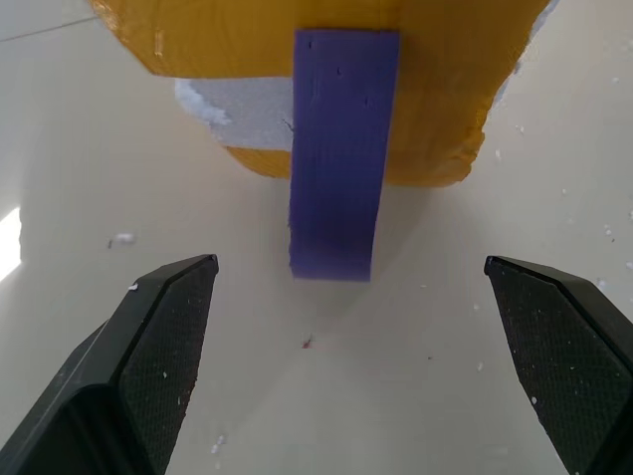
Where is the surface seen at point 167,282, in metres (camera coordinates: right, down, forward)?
(-0.029, 0.009, 0.076)

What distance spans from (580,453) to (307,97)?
8.8 centimetres

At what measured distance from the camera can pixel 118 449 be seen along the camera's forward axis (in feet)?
0.198

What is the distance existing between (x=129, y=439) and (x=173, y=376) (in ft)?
0.046

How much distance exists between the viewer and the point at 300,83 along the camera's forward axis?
0.090m

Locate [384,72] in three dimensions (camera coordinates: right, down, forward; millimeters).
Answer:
(15, -37, 88)

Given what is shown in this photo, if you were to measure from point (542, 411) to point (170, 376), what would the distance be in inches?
2.91

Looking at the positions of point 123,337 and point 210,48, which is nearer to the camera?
point 123,337

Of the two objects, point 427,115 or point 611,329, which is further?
point 427,115

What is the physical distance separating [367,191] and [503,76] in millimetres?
45

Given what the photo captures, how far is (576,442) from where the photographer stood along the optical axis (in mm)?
68

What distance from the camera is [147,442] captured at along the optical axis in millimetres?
63

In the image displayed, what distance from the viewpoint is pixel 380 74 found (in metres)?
0.088

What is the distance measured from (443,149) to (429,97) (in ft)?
0.090

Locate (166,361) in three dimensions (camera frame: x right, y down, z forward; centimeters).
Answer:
(-2.7, 2.3, 7.1)

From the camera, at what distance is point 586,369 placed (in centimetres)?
6.6

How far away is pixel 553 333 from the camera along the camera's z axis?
7.6 centimetres

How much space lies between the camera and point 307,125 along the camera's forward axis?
0.309ft

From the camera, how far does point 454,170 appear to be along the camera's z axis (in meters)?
0.148

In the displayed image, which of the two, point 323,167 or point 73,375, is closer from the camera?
point 73,375

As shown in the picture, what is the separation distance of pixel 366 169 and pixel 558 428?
0.067 m
